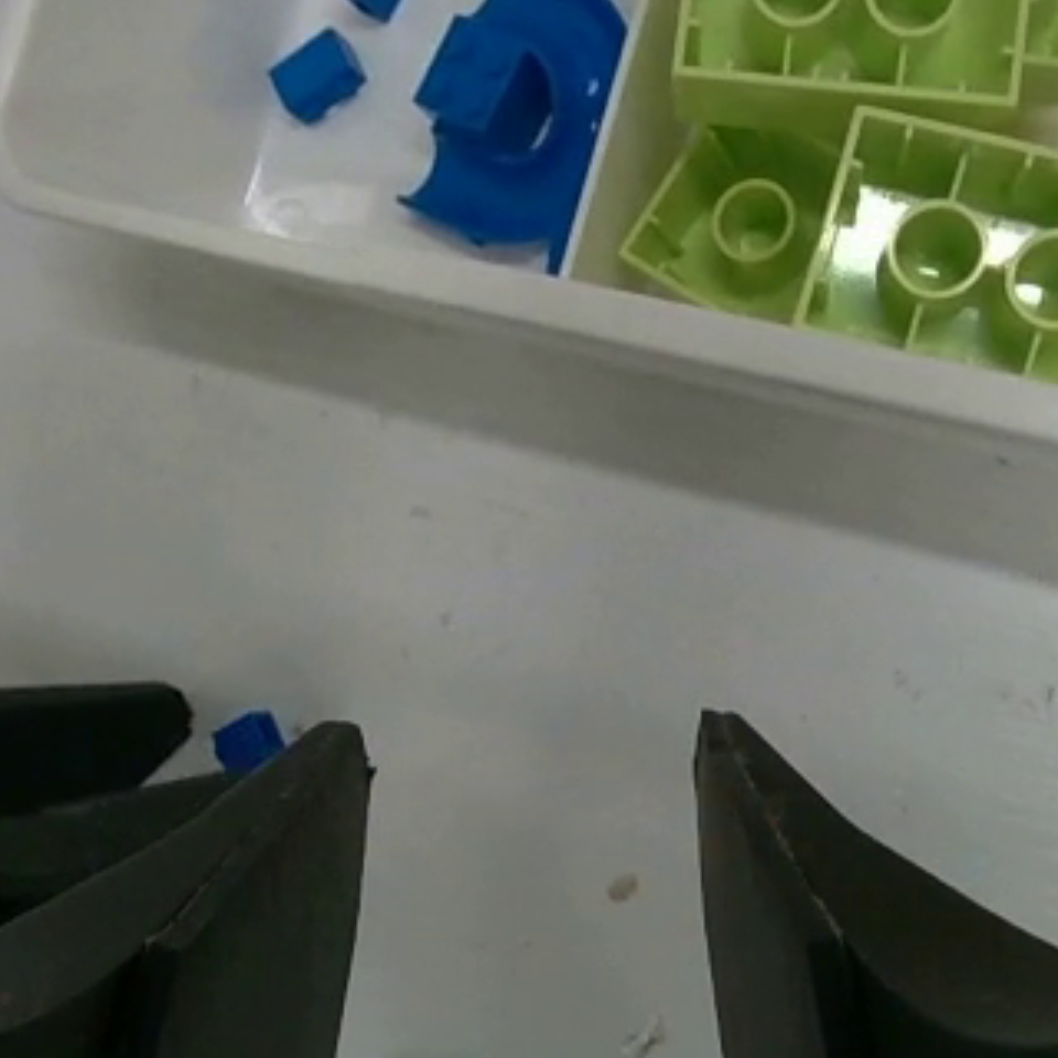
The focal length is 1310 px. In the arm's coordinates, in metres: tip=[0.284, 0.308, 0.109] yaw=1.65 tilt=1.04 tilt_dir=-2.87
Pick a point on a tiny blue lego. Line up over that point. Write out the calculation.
Tiny blue lego: pixel (322, 71)
Where the gripper would land: (702, 750)
Gap right in the image: about -0.067 m
Gap up in the image: about 0.131 m
Image right, in the arm's axes = (cos(yaw), sin(yaw)) = (cos(1.65), sin(1.65)) = (-0.079, 0.997)
Image up, in the arm's axes = (-sin(yaw), cos(yaw)) = (-0.997, -0.079)
Move = gap right * image right + gap up * image up = -0.067 * (-0.079, 0.997) + 0.131 * (-0.997, -0.079) = (-0.125, -0.077) m
Goal = tip + move = (0.284, 0.308) + (-0.125, -0.077) = (0.159, 0.231) m
Length of the move = sqrt((-0.125)^2 + (-0.077)^2) = 0.147 m
Lined up to begin with (within 0.02 m)? 0.147 >= 0.02, so no
